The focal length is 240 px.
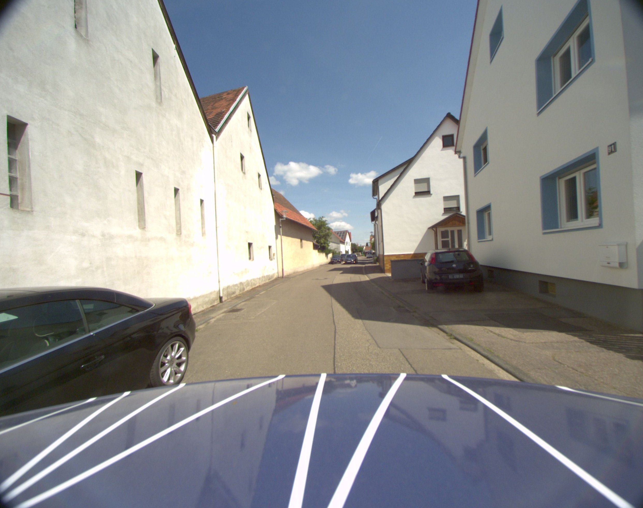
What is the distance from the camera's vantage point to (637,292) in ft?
11.3

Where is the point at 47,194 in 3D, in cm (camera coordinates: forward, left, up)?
(354, 407, 88)

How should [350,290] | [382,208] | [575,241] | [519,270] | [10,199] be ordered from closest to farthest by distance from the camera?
1. [10,199]
2. [575,241]
3. [519,270]
4. [350,290]
5. [382,208]

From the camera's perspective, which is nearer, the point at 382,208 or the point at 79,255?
the point at 79,255

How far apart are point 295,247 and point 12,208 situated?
1884 centimetres

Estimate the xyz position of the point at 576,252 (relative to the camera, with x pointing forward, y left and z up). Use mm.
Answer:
(4579, -5029, 18)

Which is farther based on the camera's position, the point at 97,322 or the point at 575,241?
the point at 575,241

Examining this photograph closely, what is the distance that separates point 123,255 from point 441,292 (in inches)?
351

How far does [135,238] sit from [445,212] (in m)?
16.2

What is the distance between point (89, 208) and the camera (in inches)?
162

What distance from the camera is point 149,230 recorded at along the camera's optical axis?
5.45 m

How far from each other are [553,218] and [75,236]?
9.64m

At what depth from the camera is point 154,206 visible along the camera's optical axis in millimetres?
5634

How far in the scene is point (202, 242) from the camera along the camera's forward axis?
756cm

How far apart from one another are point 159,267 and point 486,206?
11.0 metres

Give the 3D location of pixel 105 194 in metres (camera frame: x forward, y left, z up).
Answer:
(4.41, 4.00, 1.09)

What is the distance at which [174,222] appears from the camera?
643cm

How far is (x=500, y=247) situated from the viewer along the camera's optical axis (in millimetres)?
8000

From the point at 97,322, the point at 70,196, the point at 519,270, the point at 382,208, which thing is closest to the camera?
the point at 97,322

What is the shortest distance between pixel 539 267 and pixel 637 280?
8.27 feet

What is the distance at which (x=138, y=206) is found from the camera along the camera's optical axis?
5197 millimetres

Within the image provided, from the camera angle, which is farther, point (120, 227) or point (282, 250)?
point (282, 250)

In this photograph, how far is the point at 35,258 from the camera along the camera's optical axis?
3353 mm
